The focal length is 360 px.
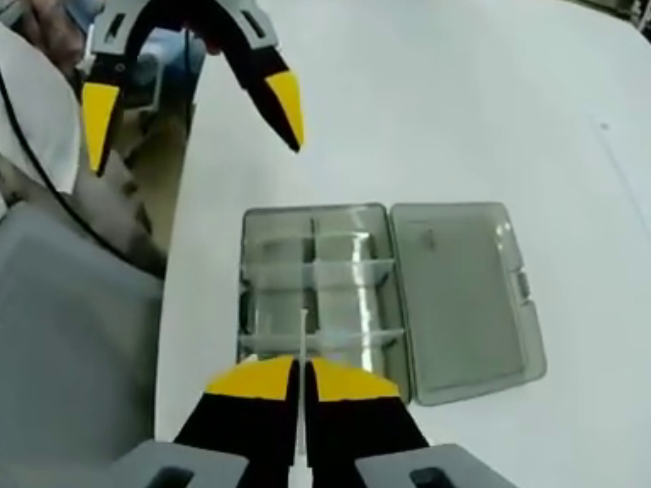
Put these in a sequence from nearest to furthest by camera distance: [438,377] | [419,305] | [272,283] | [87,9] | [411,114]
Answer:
[438,377] < [419,305] < [272,283] < [411,114] < [87,9]

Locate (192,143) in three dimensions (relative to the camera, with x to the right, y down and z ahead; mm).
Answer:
(-152, -113, 378)

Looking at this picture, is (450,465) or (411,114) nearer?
(450,465)

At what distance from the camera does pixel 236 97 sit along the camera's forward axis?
41.3cm

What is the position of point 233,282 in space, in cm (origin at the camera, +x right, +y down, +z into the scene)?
(-8.0, 3.4, 30.6)

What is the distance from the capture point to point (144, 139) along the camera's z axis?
4.129 ft

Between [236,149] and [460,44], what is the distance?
1.298ft

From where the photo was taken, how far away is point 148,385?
0.276m

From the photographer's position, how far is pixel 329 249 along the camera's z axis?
317mm

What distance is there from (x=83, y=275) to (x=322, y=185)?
9.26 inches

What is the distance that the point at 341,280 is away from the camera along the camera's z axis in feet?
0.989

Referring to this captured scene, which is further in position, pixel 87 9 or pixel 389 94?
pixel 87 9

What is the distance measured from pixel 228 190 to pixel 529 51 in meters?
0.554

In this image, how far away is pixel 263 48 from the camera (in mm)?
195

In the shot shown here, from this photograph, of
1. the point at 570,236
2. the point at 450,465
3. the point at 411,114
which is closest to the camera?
the point at 450,465

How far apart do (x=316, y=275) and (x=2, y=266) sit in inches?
9.39

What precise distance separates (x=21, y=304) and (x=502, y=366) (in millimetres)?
357

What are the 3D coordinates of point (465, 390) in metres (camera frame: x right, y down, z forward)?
(0.104, 0.110, 0.237)

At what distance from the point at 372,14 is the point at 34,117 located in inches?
21.03

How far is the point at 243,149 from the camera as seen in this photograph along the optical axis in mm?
372

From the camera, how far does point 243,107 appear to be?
0.404 m

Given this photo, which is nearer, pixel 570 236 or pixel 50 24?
pixel 570 236

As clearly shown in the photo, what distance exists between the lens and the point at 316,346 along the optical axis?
281mm
